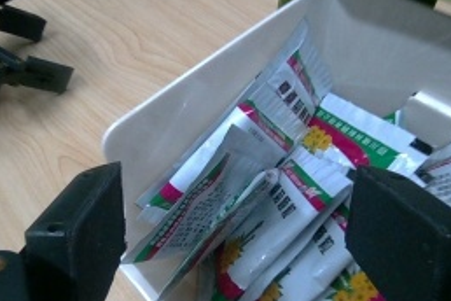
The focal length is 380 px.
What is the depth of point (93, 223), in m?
0.078
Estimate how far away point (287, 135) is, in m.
0.192
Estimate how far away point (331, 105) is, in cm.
21.0
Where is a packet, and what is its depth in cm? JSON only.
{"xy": [242, 160], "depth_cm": 16.8}
